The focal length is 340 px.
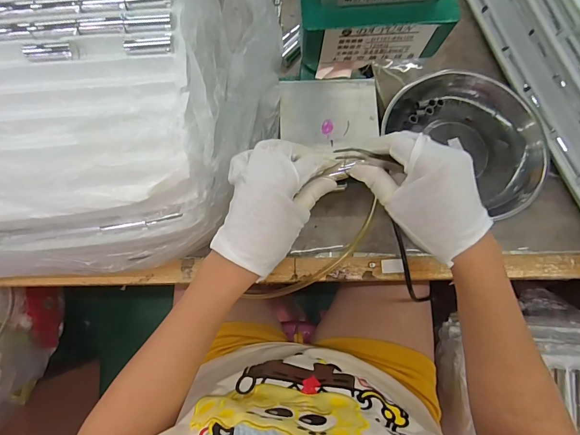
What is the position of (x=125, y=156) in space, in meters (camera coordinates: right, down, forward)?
(-0.146, -0.054, 0.299)

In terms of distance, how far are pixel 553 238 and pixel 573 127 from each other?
5.52 inches

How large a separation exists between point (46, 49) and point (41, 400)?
754 mm

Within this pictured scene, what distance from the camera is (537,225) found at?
45.8cm

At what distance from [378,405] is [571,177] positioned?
370 mm

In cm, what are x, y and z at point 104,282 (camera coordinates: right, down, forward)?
(-22.7, 8.0, 40.7)

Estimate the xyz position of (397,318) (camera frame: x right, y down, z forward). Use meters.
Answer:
(0.158, 0.149, 0.508)

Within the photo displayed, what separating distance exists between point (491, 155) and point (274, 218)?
13.56 inches

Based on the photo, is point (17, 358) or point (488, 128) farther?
point (17, 358)

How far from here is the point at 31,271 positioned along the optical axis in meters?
0.347

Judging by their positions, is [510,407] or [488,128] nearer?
[510,407]

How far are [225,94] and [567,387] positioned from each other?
0.605 meters

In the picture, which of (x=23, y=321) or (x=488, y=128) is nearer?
(x=488, y=128)

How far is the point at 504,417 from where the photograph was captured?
0.327 metres

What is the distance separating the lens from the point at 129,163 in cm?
29.6

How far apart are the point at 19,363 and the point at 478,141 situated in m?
0.924

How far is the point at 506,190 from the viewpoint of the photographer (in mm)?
439

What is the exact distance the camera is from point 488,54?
50.1 centimetres

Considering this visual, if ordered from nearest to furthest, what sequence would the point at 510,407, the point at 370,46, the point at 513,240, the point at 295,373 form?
the point at 370,46 → the point at 510,407 → the point at 295,373 → the point at 513,240

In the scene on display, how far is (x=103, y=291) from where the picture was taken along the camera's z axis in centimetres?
106.5

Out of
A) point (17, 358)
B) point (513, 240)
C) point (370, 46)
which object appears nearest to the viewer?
point (370, 46)

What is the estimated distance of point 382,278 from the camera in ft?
1.344

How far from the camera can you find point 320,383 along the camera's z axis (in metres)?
0.390
